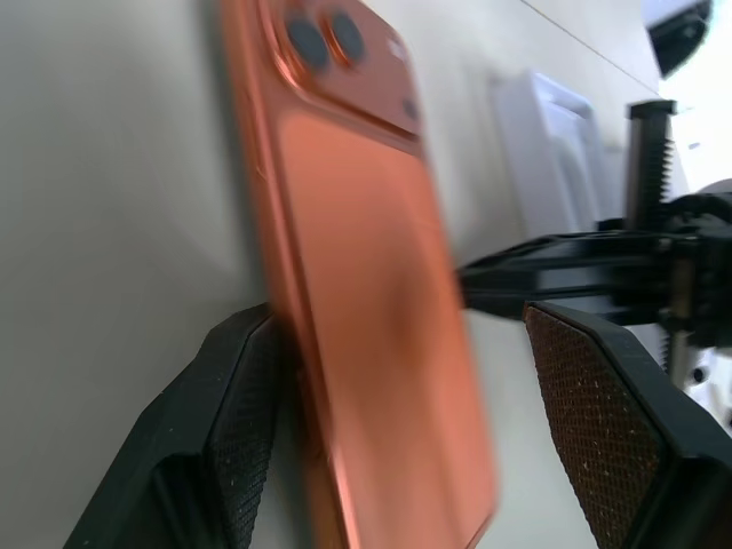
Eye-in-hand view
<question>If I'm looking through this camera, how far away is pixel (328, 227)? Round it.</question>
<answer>0.10 m</answer>
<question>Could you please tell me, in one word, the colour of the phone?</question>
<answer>Orange</answer>
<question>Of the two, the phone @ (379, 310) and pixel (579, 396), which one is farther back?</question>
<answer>The phone @ (379, 310)</answer>
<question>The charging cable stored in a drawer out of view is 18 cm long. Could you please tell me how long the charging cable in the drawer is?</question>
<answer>18 cm long</answer>
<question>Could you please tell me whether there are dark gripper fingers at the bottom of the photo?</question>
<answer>Yes, there are dark gripper fingers at the bottom of the photo.</answer>
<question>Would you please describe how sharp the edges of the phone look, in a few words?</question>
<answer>Somewhat soft and blurry</answer>
